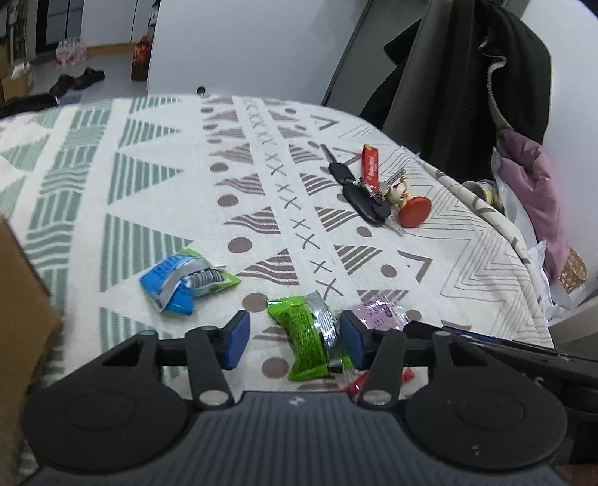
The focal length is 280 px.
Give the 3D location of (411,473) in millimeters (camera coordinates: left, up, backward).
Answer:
(-21, -41, -35)

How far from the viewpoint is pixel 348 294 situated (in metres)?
0.21

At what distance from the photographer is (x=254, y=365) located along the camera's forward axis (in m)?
0.16

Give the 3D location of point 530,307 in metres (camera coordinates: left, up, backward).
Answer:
(-0.271, -0.067, -0.230)

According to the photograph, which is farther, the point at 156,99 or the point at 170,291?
the point at 156,99

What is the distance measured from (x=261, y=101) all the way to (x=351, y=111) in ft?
3.23

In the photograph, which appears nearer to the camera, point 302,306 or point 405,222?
point 302,306

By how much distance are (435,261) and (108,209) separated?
1.042 ft

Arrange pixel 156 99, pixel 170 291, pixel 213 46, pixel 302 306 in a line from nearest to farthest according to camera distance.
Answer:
1. pixel 170 291
2. pixel 302 306
3. pixel 156 99
4. pixel 213 46

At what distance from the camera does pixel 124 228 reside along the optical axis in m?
0.19

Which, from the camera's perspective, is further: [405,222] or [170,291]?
[405,222]

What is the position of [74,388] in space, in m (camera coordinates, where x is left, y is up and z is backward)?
(0.058, -0.037, -0.049)

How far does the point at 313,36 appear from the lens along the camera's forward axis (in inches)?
41.29

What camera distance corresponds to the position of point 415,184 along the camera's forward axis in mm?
326

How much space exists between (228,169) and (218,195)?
0.04 metres

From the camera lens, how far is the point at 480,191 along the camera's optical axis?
38.5cm

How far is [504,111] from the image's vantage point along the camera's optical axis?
417 mm

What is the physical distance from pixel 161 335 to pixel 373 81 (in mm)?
1257

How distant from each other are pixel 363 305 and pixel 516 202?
0.39m

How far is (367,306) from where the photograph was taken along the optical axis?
19.1cm

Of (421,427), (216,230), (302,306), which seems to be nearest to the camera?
(421,427)

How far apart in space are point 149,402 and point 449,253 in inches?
12.10

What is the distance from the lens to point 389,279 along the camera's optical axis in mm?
231
